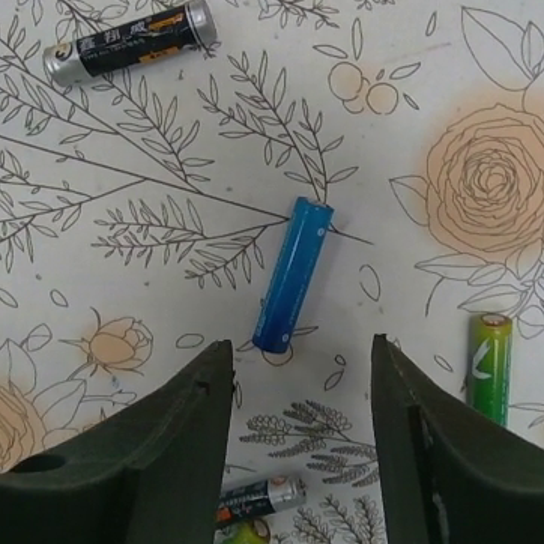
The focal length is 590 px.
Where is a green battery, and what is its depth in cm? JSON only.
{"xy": [489, 379], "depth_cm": 16.4}
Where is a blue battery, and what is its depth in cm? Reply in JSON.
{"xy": [311, 217], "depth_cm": 15.4}
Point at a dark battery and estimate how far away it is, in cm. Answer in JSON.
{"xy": [178, 29], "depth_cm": 14.2}
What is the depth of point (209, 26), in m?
0.14
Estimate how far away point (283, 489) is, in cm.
17.6
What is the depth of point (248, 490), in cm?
17.9
